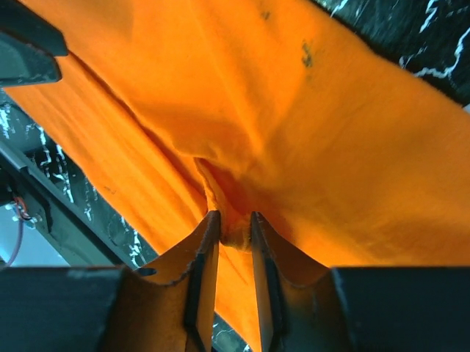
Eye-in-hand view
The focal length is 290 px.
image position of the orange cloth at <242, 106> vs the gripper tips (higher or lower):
higher
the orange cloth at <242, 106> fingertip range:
5.6 cm
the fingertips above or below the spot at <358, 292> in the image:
above
